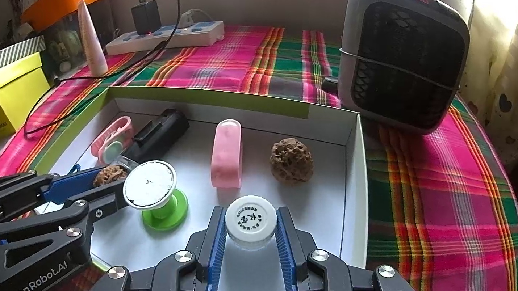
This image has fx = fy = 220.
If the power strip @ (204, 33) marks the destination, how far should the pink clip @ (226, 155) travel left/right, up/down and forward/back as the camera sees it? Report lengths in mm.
left by 57, up by 201 and forward by 180
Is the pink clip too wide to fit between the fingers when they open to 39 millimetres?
Nope.
